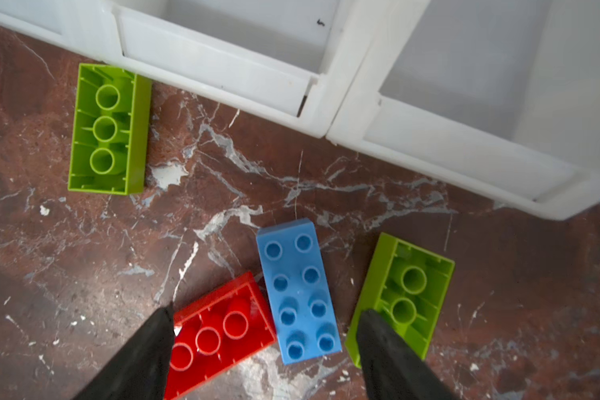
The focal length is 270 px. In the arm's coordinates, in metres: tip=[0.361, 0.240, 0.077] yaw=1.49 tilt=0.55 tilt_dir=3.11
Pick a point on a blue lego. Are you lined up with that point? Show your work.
Blue lego: at (289, 245)
Spot straight below the gripper: (261, 275)
Gap right in the picture ~ 0.015 m
Gap up in the picture ~ 0.014 m
Picture right, in the arm's axes = (cos(yaw), sin(yaw)) = (cos(1.49), sin(1.49)) = (0.081, 0.997)
Picture up, in the arm's axes = (-sin(yaw), cos(yaw)) = (-0.997, 0.081)
Move = gap right * picture right + gap up * picture up = 0.015 * (0.081, 0.997) + 0.014 * (-0.997, 0.081) = (-0.013, 0.016) m
Goal = tip + move = (0.361, 0.240) + (-0.013, 0.016) = (0.348, 0.256) m
Distance to move = sqrt((-0.013)**2 + 0.016**2) = 0.021 m
Lined up (within 0.02 m)? 0.021 >= 0.02, so no
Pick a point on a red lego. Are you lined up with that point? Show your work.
Red lego: at (227, 323)
Spot straight below the gripper: (261, 275)
Gap right in the picture ~ -0.018 m
Gap up in the picture ~ -0.024 m
Picture right, in the arm's axes = (cos(yaw), sin(yaw)) = (cos(1.49), sin(1.49)) = (0.081, 0.997)
Picture up, in the arm's axes = (-sin(yaw), cos(yaw)) = (-0.997, 0.081)
Move = gap right * picture right + gap up * picture up = -0.018 * (0.081, 0.997) + (-0.024) * (-0.997, 0.081) = (0.022, -0.020) m
Goal = tip + move = (0.361, 0.240) + (0.022, -0.020) = (0.383, 0.220) m
Distance to move = sqrt(0.022**2 + (-0.020)**2) = 0.030 m
Lined up (within 0.02 m)? 0.030 >= 0.02, so no
